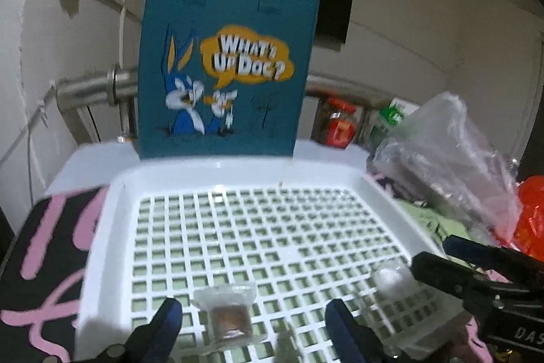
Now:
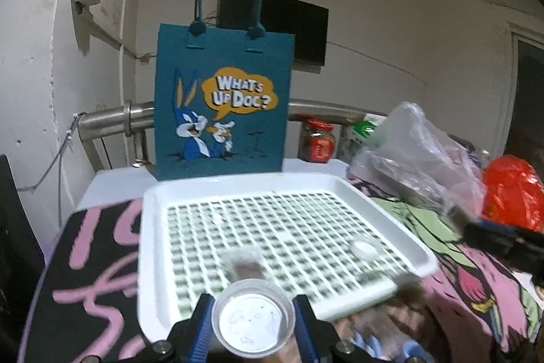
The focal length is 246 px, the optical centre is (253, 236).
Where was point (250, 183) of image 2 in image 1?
[251, 171]
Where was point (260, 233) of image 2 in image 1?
[255, 246]
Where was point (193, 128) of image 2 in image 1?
[186, 97]
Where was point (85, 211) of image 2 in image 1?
[50, 199]
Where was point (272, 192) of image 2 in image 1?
[279, 185]
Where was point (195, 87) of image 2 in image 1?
[191, 47]
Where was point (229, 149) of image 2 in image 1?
[229, 125]
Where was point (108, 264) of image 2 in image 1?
[62, 277]
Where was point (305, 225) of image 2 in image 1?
[317, 236]
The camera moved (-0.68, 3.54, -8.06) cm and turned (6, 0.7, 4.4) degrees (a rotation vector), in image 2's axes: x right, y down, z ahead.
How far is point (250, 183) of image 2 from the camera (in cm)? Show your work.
In image 1: (251, 171)
Lens distortion: small
Corrected for the turn = (251, 171) rotated by (-6, -0.7, -4.4) degrees = (244, 198)
Disparity in y = 198 - 183 = 15 px
Pixels from centre = 198 - 236 = -38 px
Depth = (focal length · move down - pixels from centre · move ahead) / disparity = (246 · 3.54 - (-38) · (-8.06)) / 15 = (870.84 - 306.28) / 15 = 564.56 / 15 = 37.6 cm
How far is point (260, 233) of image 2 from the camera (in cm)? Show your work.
In image 1: (255, 246)
Lens distortion: small
Corrected for the turn = (255, 246) rotated by (-6, -0.7, -4.4) degrees = (254, 272)
Disparity in y = 272 - 233 = 39 px
Pixels from centre = 272 - 236 = 36 px
Depth = (focal length · move down - pixels from centre · move ahead) / disparity = (246 · 3.54 - 36 · (-8.06)) / 39 = (870.84 - (-290.16)) / 39 = 1161 / 39 = 29.8 cm
